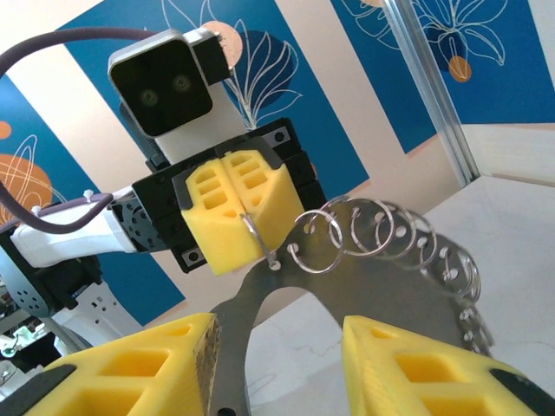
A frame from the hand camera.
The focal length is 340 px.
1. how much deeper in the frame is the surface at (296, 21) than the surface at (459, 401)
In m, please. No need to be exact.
0.67
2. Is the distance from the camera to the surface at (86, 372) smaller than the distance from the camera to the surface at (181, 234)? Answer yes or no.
Yes.
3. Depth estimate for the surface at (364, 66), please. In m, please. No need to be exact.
0.78
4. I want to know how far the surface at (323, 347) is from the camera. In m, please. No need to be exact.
0.62
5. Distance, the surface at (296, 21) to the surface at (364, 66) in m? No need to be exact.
0.18
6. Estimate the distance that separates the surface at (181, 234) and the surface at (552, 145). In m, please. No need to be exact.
0.72
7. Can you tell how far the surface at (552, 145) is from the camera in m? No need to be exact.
0.62
